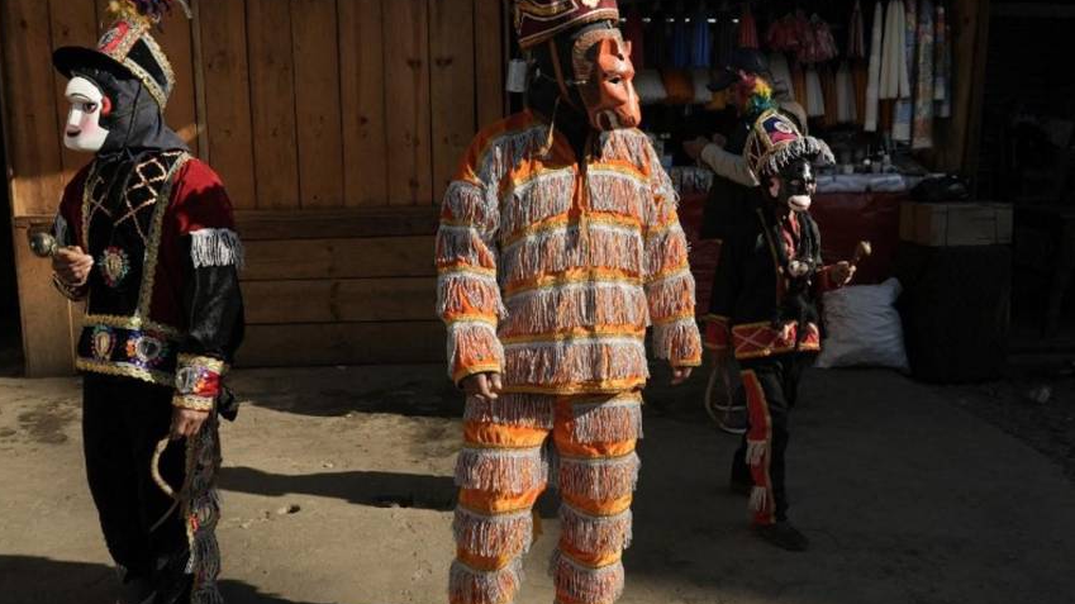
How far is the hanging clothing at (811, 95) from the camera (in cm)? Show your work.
Opposite edges: (809, 68), (815, 117)
Physical span: about 34.8 cm
Span in the image = sqrt((815 - 809)^2 + (117 - 68)^2) = 49 px
Focal length: about 960 px
Distance from the camera = focal length * physical span / span in the image = 960 * 34.8 / 49 = 681.8 cm
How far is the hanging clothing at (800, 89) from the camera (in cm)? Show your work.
Opposite edges: (799, 66), (803, 114)
Physical span: about 33.9 cm
Span in the image = sqrt((803 - 799)^2 + (114 - 66)^2) = 48 px
Distance from the camera = focal length * physical span / span in the image = 960 * 33.9 / 48 = 678.0 cm
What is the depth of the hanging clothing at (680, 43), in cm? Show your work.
Opposite edges: (681, 18), (678, 69)
Physical span: about 34.2 cm
Span in the image = sqrt((681 - 678)^2 + (69 - 18)^2) = 51 px
Distance from the camera = focal length * physical span / span in the image = 960 * 34.2 / 51 = 643.8 cm
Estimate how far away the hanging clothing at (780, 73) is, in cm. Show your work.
Opposite edges: (774, 52), (788, 99)
Physical span: about 33.5 cm
Span in the image = sqrt((788 - 774)^2 + (99 - 52)^2) = 49 px
Distance from the camera = focal length * physical span / span in the image = 960 * 33.5 / 49 = 656.3 cm
